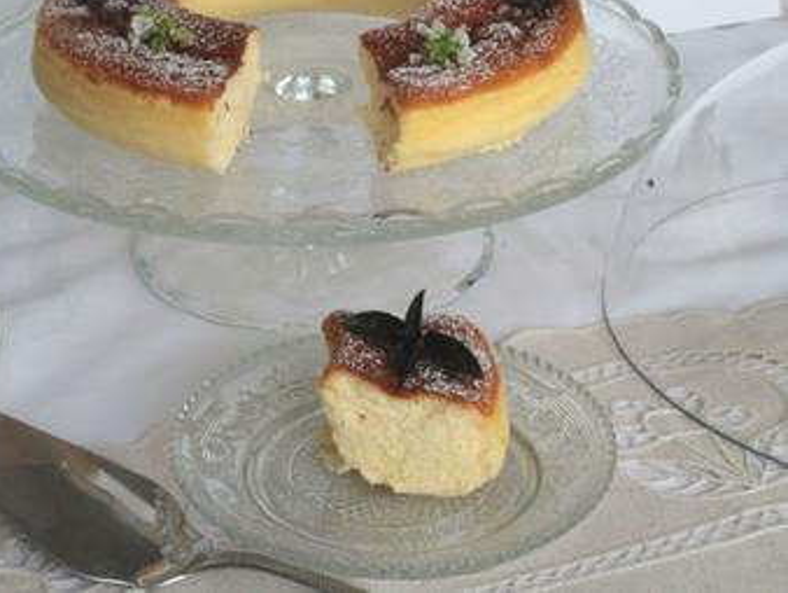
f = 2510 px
Measured in 3D, the distance from the glass cake stand seen at (313, 171) to the slice of cheesecake seen at (416, 400) is 151 millimeters.
The z-distance from the camera to the golden brown cake crust seen at (227, 43) is 1053 millimeters.
The distance between the lens and the glass cake stand seen at (313, 171) is 1036 millimeters.
Along the camera's viewing axis, the small glass plate seen at (371, 524) is 921 millimeters out.
The depth at the glass plate rim seen at (315, 225) is 972 millimeters.
From the lens, the slice of cheesecake seen at (416, 400) is about 917 millimeters away.
